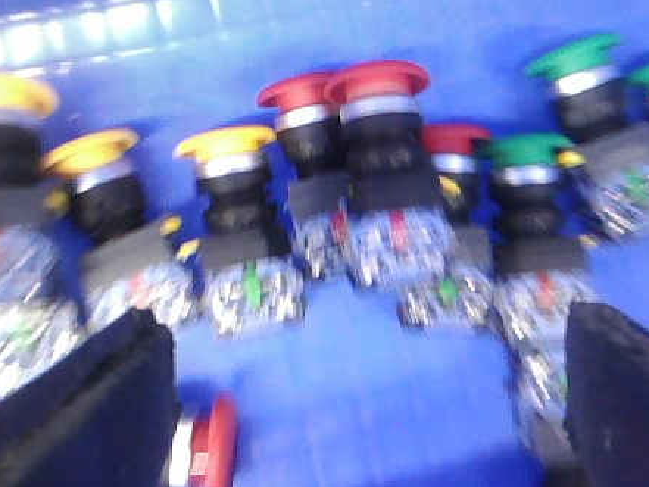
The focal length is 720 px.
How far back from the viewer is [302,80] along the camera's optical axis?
262 mm

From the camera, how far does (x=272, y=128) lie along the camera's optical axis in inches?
11.55

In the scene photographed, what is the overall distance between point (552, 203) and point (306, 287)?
0.10 metres

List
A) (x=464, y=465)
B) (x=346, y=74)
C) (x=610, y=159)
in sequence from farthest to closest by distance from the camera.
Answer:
(x=464, y=465) > (x=610, y=159) > (x=346, y=74)

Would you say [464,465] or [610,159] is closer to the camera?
[610,159]

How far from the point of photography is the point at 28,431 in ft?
0.25

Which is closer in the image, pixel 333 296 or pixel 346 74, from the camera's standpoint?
pixel 346 74

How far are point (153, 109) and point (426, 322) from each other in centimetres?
13.6

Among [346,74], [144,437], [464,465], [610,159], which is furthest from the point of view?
[464,465]

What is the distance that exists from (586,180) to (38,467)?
0.24 meters

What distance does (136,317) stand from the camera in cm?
10.8

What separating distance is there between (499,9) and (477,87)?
0.120ft

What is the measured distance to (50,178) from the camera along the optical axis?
0.25m

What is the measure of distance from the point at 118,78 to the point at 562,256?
18.7 cm

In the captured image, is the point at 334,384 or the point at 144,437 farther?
the point at 334,384

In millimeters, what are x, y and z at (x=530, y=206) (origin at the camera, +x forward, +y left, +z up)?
(266, -77, 14)

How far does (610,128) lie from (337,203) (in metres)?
0.11

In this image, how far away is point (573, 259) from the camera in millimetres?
264

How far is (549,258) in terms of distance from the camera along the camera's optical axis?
0.26m

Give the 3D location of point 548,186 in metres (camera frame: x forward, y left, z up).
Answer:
(0.265, -0.083, 0.021)

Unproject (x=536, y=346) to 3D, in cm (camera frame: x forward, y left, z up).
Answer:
(26.4, -7.7, -3.7)

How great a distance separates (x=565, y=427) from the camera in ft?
0.85

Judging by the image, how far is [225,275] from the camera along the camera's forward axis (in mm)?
261
